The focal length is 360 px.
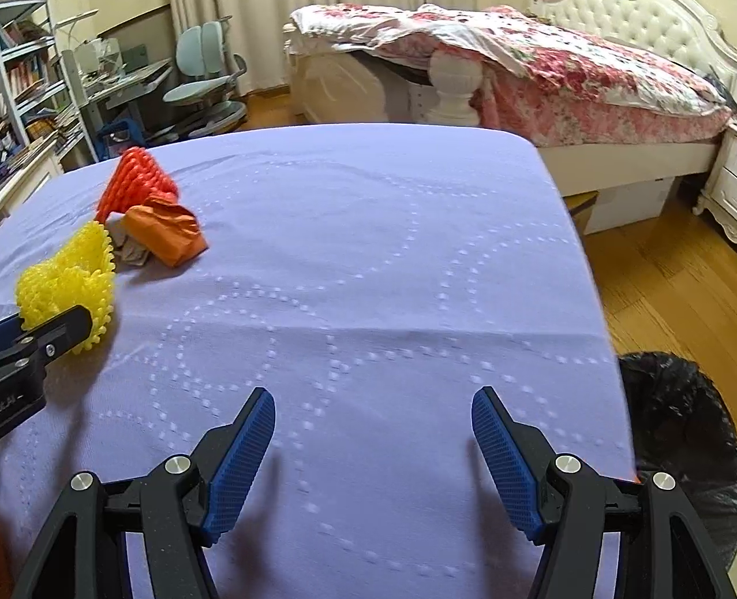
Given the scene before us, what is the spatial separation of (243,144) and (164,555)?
367 mm

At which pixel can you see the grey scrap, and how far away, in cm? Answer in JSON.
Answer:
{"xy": [134, 253], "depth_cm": 20.9}

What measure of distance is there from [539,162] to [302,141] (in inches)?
8.60

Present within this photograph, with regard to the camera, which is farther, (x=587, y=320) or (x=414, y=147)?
(x=414, y=147)

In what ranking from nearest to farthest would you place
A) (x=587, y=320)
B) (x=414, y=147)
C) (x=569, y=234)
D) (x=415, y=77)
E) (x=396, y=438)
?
(x=396, y=438) < (x=587, y=320) < (x=569, y=234) < (x=414, y=147) < (x=415, y=77)

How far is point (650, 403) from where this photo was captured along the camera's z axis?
0.262 meters

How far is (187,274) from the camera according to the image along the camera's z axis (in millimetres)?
200

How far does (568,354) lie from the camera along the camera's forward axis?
0.460 ft

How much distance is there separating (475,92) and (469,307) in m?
0.536

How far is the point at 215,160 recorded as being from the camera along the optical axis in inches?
12.35

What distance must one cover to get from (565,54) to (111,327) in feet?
3.012

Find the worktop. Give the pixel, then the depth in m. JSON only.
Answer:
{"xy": [374, 278], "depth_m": 0.182}

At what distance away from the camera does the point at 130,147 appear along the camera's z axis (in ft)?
4.989

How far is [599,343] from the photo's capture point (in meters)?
0.141

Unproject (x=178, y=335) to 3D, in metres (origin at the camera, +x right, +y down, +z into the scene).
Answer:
(-0.100, 0.019, 0.167)

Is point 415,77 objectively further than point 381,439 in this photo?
Yes

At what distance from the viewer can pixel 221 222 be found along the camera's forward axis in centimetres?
23.3

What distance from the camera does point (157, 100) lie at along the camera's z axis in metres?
2.021

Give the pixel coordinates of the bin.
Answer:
[680,440]

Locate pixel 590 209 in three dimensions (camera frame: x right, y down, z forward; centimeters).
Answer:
(68.5, -28.2, 92.5)
